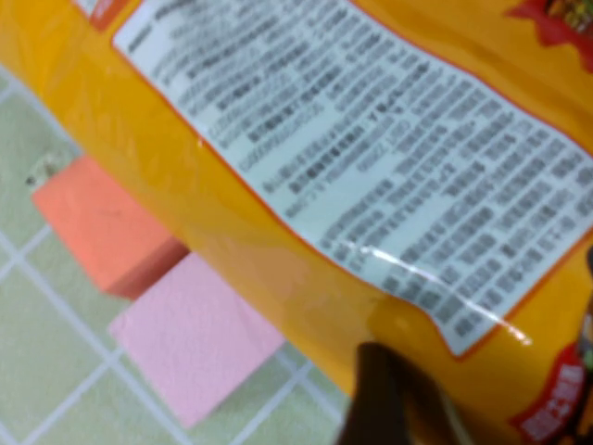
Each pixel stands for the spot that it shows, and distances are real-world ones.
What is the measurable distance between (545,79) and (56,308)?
156 millimetres

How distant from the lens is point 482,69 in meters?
0.106

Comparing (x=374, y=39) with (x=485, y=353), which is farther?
(x=374, y=39)

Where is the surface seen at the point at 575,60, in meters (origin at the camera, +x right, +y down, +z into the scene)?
(0.052, -0.032, 0.105)

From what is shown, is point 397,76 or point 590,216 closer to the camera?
point 590,216

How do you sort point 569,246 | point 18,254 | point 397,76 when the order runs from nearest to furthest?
point 569,246 < point 397,76 < point 18,254

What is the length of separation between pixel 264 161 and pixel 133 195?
0.045m

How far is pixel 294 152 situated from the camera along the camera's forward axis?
10.6 centimetres

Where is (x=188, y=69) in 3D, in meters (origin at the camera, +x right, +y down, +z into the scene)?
(-0.021, -0.034, 0.114)

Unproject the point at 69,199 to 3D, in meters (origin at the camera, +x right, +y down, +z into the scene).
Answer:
(-0.061, -0.010, 0.154)

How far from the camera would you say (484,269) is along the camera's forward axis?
0.090 metres

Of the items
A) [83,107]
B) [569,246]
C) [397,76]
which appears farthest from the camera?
[83,107]

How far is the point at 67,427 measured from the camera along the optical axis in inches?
6.98

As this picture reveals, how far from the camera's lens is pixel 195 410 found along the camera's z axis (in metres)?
0.146

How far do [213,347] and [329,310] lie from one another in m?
0.055

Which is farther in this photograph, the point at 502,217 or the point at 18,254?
the point at 18,254

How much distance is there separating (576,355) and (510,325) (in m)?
0.010

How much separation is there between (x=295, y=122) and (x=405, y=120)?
0.021 meters

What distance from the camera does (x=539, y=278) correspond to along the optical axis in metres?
0.087

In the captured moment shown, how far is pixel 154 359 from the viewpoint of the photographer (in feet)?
0.488

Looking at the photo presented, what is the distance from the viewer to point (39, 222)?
0.190m

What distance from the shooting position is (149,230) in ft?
0.496
